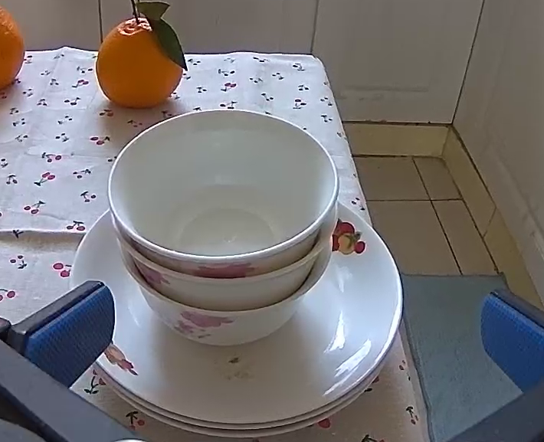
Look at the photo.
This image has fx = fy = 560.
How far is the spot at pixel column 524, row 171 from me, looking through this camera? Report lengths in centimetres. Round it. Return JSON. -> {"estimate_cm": 104}
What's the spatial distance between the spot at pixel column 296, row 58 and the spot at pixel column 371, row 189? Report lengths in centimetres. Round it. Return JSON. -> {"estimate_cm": 75}
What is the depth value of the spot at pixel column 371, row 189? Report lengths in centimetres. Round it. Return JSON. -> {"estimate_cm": 133}
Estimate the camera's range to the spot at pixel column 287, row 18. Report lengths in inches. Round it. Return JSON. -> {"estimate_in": 46}
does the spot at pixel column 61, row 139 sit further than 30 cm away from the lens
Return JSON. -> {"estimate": true}
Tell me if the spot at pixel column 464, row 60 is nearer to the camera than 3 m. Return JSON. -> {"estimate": true}
